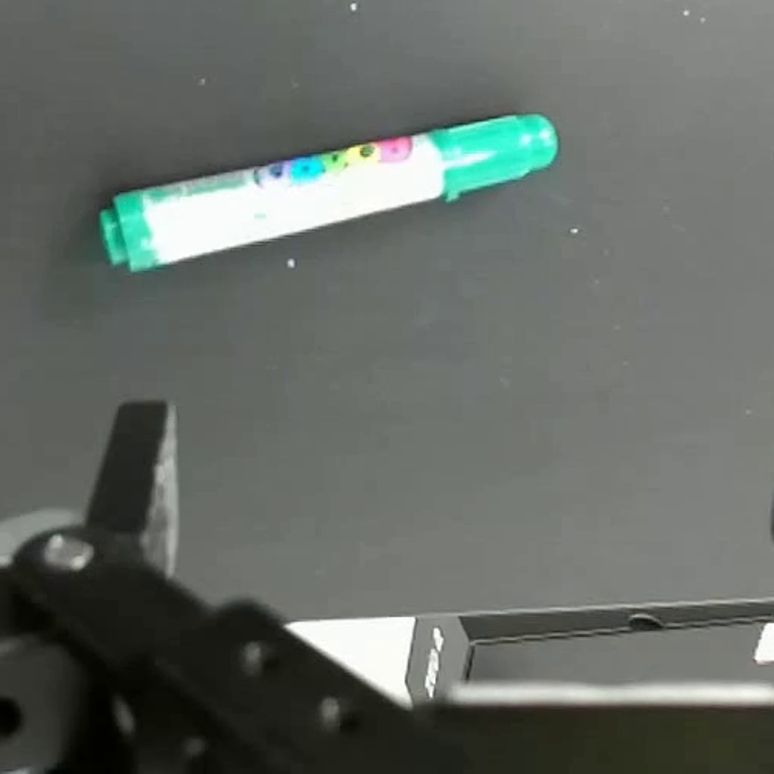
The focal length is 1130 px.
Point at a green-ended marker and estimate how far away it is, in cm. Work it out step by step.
Pixel: (180, 220)
Endpoints: (103, 238), (554, 135)
Size in pixels = √((554 - 103)² + (238 - 135)²) = 463 px
Physical size ≈ 12.3 cm
Distance = focal length · physical size / size in pixels = 1130 · 12.3 / 463 = 30.0 cm
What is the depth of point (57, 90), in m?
0.272
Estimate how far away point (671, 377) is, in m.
0.357
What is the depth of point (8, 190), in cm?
28.0
